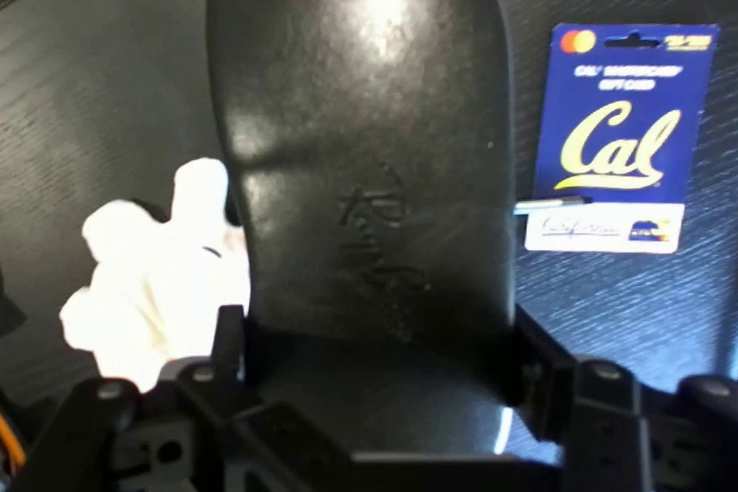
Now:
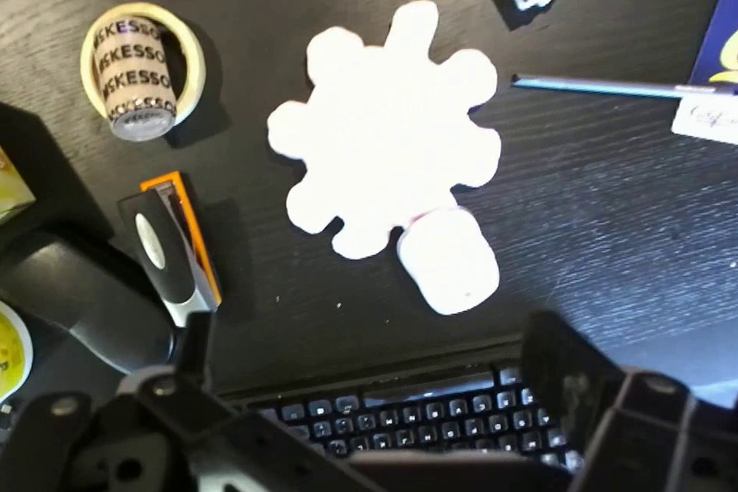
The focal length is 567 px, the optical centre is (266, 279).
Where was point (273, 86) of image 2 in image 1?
[64, 268]
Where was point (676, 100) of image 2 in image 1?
[523, 216]
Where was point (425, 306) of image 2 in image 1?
hidden
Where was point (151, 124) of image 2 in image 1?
out of view
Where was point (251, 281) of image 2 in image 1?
hidden
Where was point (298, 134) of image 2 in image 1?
[99, 325]
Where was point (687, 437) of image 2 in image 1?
on the gripper
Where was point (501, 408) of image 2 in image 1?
out of view
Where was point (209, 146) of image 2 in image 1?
[7, 346]
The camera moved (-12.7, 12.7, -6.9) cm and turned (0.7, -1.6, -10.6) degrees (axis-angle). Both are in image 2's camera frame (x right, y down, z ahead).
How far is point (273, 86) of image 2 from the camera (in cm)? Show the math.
In image 1: (64, 268)
Lens distortion: small
Corrected for the turn = (64, 268) rotated by (-0.7, 1.6, 10.6) degrees = (86, 240)
Parallax in x = 86 - 273 = -187 px
Pixels from centre = 86 - 266 = -180 px
Depth = (focal length * move right - pixels from centre * move ahead) / parallax = (567 * (-12.7) - (-180) * (-6.9)) / (-187) = (-7200.9 - 1242) / (-187) = -8442.9 / (-187) = 45.1 cm
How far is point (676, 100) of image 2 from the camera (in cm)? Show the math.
In image 1: (523, 216)
Lens distortion: small
Corrected for the turn = (523, 216) rotated by (-0.7, 1.6, 10.6) degrees = (549, 273)
Parallax in y = 273 - 100 = 173 px
Pixels from centre = 273 - 279 = -6 px
Depth = (focal length * move down - pixels from centre * move ahead) / parallax = (567 * 12.7 - (-6) * (-6.9)) / 173 = (7200.9 - 41.4) / 173 = 7159.5 / 173 = 41.4 cm
